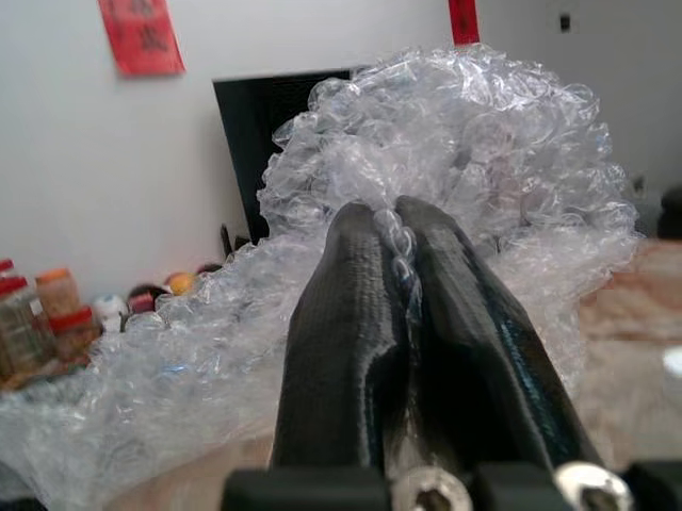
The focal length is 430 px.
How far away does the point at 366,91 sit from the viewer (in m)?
0.121

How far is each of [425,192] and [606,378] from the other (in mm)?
482

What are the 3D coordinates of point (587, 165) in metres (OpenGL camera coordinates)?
(0.070, 0.025, -0.122)

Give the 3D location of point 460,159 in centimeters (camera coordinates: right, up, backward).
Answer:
(3.1, 2.4, -11.3)

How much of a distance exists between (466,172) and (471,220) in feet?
0.042

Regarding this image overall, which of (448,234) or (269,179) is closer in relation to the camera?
(448,234)

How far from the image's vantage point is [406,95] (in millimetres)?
117

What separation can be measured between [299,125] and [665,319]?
26.10 inches

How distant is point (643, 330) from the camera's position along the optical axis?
22.41 inches

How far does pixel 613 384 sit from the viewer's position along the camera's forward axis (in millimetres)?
461

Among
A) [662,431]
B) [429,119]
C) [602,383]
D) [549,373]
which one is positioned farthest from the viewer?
[602,383]

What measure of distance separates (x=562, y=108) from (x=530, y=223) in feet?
0.105

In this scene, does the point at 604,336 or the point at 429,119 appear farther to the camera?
the point at 604,336

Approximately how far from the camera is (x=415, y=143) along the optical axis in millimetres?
111

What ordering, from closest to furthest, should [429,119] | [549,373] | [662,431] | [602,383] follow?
[549,373]
[429,119]
[662,431]
[602,383]

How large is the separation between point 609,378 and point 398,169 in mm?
488

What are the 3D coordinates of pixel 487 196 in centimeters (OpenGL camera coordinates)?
(3.9, 1.5, -11.6)

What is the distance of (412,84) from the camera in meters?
0.117

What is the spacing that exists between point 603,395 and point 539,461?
46.8 centimetres

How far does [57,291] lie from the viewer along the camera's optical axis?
3.405 ft

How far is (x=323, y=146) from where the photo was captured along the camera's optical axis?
0.116 metres

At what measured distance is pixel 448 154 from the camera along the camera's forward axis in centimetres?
11.2

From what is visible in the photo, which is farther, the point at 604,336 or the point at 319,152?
the point at 604,336
